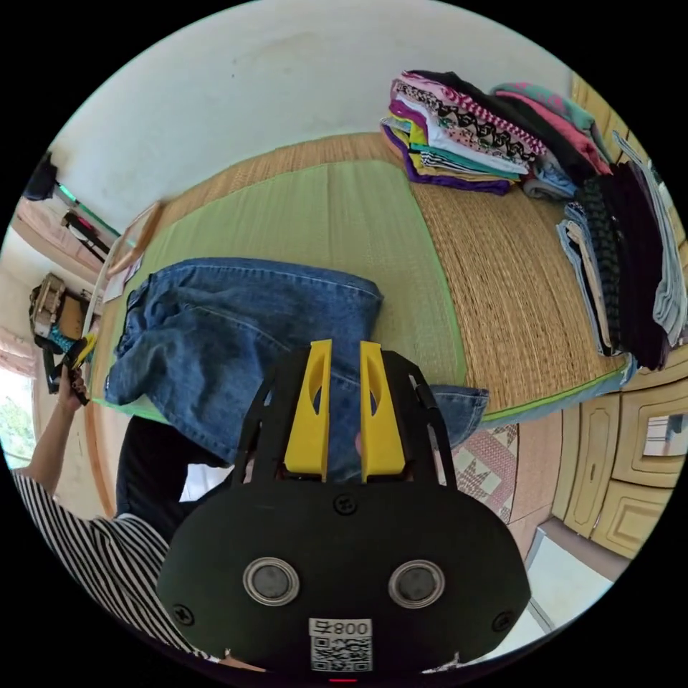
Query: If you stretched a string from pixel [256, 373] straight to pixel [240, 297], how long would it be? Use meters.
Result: Around 0.194 m.
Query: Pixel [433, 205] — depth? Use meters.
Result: Around 0.419 m.
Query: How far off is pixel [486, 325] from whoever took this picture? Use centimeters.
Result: Around 34.0 cm.
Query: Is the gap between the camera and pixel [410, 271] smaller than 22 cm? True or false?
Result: False.
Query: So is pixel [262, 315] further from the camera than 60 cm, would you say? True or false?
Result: False.
